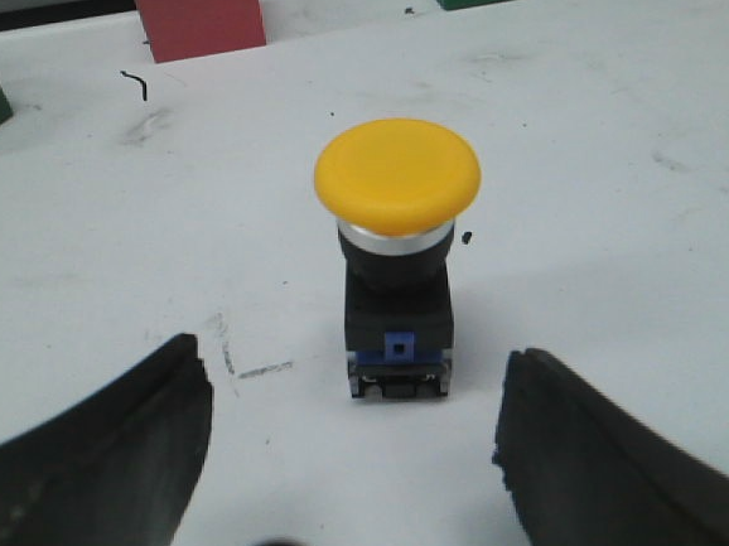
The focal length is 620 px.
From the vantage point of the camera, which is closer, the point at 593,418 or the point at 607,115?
the point at 593,418

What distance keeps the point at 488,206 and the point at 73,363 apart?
154 mm

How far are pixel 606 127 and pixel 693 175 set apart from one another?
0.137 ft

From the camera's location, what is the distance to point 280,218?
237 millimetres

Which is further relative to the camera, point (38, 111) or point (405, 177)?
point (38, 111)

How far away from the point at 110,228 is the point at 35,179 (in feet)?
0.168

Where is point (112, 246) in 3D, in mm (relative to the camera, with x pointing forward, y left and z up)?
(231, 93, 10)

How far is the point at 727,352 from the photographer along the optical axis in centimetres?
18.8

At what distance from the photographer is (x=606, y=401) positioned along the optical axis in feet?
0.301

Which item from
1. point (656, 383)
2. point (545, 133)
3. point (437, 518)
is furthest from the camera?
point (545, 133)

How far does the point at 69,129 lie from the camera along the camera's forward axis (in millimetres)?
284

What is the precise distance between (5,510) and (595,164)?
0.237 metres

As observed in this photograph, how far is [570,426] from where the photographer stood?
9.1cm

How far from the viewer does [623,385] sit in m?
0.182

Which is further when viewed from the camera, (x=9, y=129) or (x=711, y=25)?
(x=711, y=25)

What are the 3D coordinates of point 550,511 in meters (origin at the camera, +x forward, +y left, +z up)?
(0.098, -0.029, -0.037)

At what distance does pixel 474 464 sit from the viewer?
0.553 ft

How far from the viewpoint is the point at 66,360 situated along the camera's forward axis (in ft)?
0.648

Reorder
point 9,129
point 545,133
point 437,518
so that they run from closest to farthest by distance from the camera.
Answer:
point 437,518 → point 545,133 → point 9,129

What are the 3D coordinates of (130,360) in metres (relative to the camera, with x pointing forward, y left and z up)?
(0.196, 0.073, -0.027)

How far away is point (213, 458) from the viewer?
0.173m

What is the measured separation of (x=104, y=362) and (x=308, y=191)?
0.324 feet
